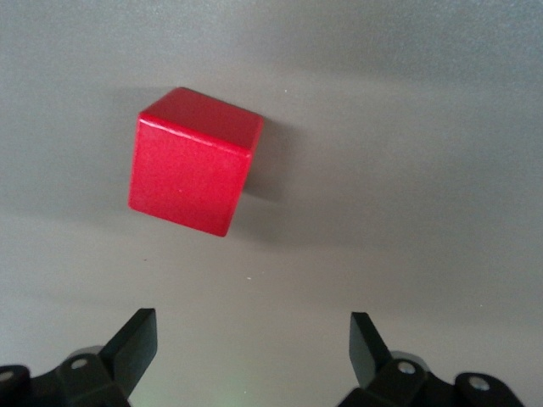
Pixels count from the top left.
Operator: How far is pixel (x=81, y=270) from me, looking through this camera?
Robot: Around 26.1 centimetres.
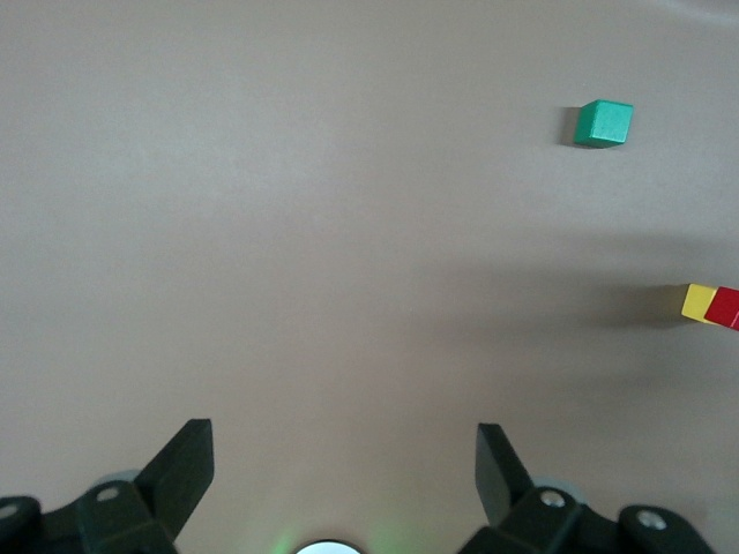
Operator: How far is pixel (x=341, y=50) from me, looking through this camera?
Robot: Around 61.0 centimetres.
